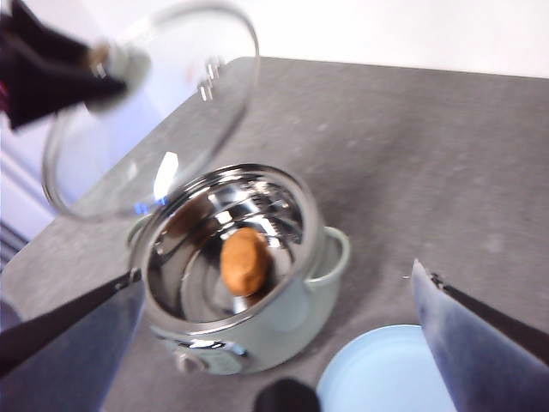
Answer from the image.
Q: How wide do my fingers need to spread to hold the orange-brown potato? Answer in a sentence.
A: Side to side, the width of the orange-brown potato is about 6.0cm.
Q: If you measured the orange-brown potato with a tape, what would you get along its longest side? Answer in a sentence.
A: At its longest, the orange-brown potato measures roughly 8.6cm.
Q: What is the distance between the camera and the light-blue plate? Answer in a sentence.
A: The scene depth at the light-blue plate is 42.3cm.
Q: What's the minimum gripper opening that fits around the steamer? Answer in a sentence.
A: The width across the steamer works out to 21.5cm.
